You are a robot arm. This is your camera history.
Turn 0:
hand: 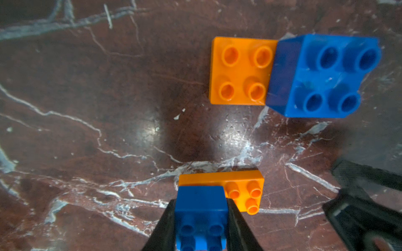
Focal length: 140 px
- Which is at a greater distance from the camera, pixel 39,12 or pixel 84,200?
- pixel 84,200
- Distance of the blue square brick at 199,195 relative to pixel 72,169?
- 9.3 centimeters
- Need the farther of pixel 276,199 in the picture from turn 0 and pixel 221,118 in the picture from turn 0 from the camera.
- pixel 276,199 in the picture from turn 0
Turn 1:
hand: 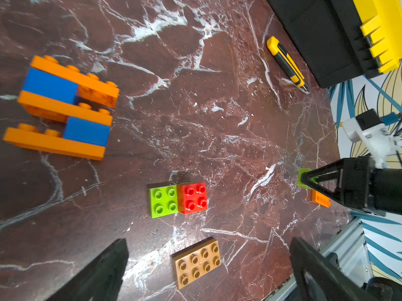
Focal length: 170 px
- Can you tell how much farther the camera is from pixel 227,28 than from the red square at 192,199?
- 10.9 centimeters
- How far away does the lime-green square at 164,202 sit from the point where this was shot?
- 20.4 centimeters
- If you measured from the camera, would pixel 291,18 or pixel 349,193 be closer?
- pixel 349,193
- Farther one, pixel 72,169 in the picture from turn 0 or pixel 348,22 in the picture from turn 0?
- pixel 72,169 in the picture from turn 0
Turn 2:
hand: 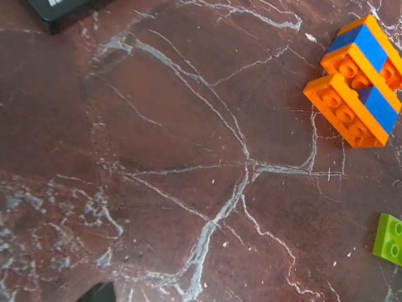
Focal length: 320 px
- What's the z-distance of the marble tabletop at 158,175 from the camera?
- 18.9 centimeters
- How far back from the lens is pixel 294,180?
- 21.9 centimeters
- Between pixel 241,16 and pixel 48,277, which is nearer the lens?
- pixel 48,277
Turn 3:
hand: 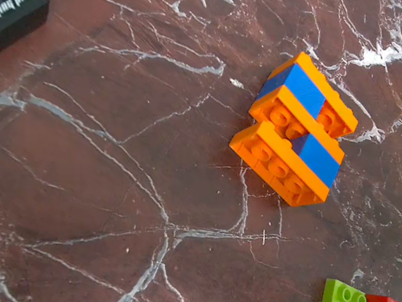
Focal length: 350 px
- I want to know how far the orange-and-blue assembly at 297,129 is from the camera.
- 23.4 centimeters
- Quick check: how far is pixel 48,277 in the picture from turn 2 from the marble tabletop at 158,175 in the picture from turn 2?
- 6.4 centimeters
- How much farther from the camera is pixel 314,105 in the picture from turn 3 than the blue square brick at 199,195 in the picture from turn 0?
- 14.0 centimeters
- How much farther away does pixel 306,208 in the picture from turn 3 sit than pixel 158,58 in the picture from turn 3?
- 3.3 centimeters
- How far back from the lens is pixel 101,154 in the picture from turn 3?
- 19.1 centimeters
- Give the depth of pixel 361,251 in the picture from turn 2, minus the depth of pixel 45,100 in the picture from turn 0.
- 15.5 centimeters
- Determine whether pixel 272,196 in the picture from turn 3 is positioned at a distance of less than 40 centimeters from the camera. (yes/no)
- yes
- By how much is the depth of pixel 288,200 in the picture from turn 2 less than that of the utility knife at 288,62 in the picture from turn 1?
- 16.3 centimeters
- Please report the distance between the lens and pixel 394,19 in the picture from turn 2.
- 26.1 centimeters
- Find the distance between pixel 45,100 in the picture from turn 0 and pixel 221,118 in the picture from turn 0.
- 10.6 centimeters
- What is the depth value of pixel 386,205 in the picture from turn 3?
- 29.7 centimeters
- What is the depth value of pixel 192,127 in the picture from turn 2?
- 19.6 centimeters
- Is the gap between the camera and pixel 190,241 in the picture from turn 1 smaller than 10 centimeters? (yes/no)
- no
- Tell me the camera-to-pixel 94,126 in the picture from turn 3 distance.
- 19.3 centimeters
